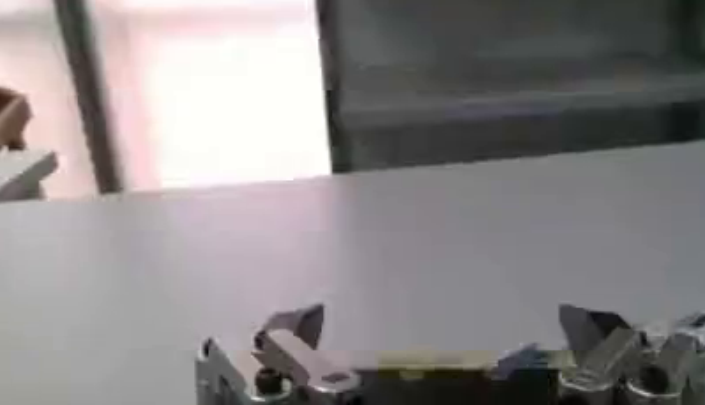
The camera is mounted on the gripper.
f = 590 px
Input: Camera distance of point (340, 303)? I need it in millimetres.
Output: 387 mm
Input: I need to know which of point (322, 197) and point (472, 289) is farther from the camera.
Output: point (322, 197)
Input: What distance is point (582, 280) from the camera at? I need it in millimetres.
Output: 382 mm
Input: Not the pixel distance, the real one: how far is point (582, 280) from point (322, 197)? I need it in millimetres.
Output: 264 mm
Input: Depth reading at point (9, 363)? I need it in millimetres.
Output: 360 mm
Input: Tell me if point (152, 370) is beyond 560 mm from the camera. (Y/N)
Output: N
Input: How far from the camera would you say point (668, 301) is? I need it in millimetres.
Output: 347 mm
